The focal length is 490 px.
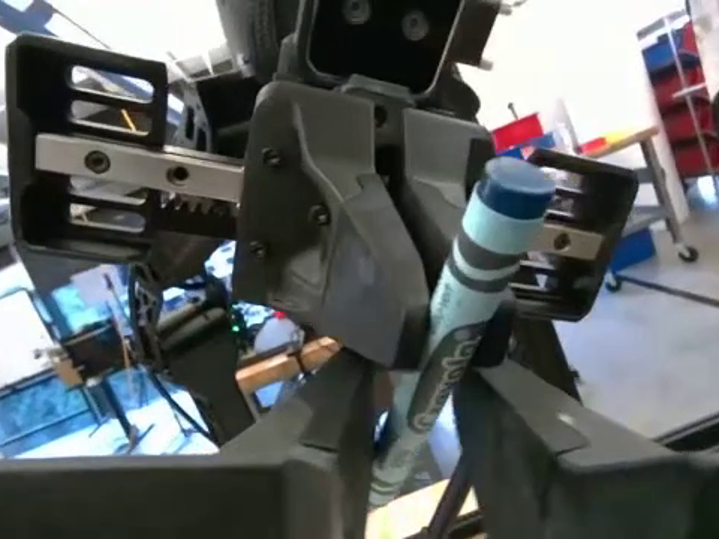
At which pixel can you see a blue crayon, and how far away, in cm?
(462,313), 8.4 cm

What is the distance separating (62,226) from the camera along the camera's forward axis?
0.158m

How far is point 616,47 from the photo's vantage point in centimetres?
347.9

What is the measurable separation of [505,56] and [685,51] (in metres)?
1.234

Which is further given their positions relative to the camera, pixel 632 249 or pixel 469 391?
pixel 632 249

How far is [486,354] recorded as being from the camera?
3.54 inches

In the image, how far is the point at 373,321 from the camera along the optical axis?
95 mm

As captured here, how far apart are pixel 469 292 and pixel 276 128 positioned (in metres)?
0.079

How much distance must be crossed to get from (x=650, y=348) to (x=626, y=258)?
114.8 centimetres

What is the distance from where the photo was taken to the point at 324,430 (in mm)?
64

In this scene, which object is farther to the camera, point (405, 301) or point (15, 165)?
point (15, 165)

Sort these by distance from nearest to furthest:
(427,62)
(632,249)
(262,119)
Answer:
(262,119)
(427,62)
(632,249)

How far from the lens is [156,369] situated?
0.464 meters

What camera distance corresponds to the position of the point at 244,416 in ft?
1.659

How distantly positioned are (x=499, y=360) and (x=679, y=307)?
120.77 inches

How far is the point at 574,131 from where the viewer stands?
3538 millimetres

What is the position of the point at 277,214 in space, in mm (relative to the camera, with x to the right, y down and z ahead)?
(-23, -15, 137)

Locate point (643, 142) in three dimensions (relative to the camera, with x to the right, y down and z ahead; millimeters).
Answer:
(1841, -821, 3095)
